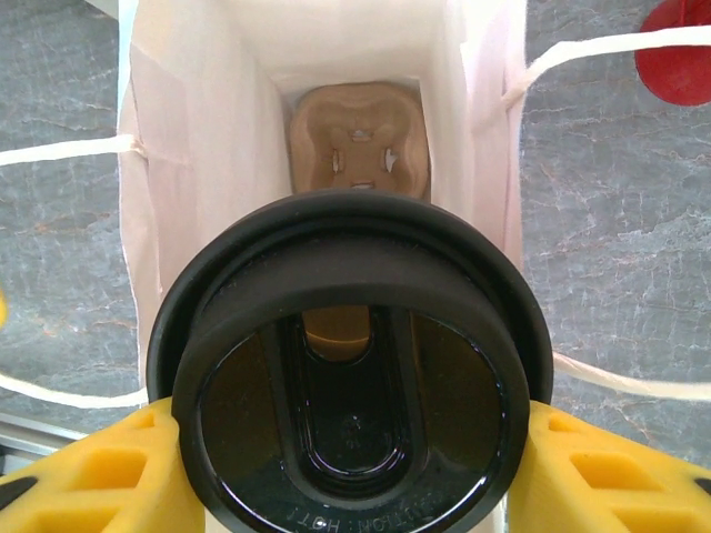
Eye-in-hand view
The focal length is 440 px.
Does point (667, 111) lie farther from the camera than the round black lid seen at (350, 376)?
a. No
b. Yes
b.
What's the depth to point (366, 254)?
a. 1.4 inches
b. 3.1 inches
b.
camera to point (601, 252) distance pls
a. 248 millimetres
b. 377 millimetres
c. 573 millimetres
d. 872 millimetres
b.
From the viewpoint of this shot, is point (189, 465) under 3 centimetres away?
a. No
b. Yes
a.
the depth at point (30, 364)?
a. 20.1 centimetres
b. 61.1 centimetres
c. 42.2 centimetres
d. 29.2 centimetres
c.
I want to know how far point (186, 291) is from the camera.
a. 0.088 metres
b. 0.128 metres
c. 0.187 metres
a.
